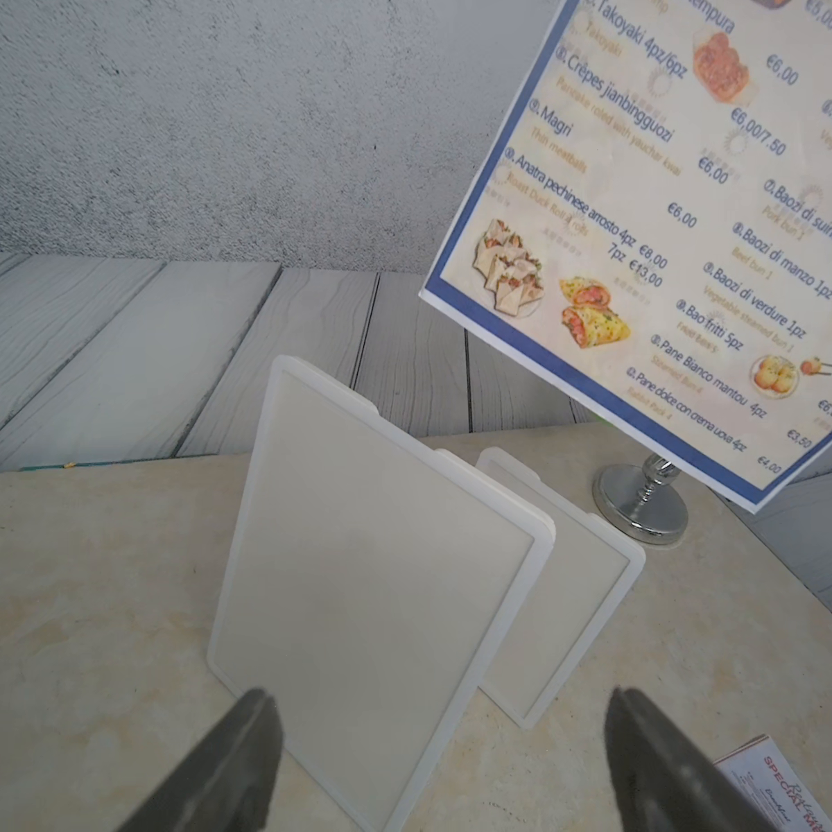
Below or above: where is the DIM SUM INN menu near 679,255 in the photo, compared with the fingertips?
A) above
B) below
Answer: A)
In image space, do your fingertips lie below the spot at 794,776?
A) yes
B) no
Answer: B)
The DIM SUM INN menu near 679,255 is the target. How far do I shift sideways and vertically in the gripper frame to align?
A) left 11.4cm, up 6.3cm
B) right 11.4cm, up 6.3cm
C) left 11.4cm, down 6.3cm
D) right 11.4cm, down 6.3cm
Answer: B)
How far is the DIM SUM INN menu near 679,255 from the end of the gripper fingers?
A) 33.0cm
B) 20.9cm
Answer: B)
